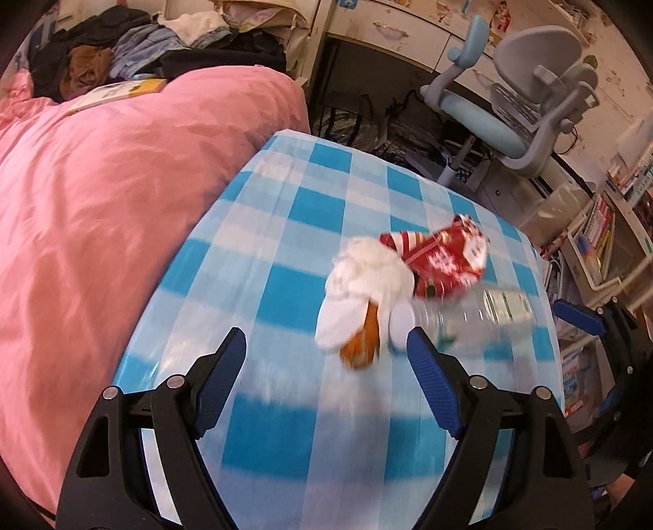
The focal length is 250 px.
What distance is the pink quilt at (114, 212) from the camera at, in centimeters? Round it. Approximately 15 cm.
Given the blue-checked table at (286, 253) and the orange peel at (361, 347), return the one closer to the camera. The orange peel is closer.
How far is the pink quilt at (114, 212) from the blue-checked table at (286, 253), in centimeters? Round it. roughly 16 cm
what is distance between pixel (288, 475) and the crumpled white tissue at (363, 277)
In centimeters, please. Round it. 16 cm or so.
How far does the camera sit from the red snack wrapper at (445, 261), in centimeters? Round it. Its depth is about 24 cm.
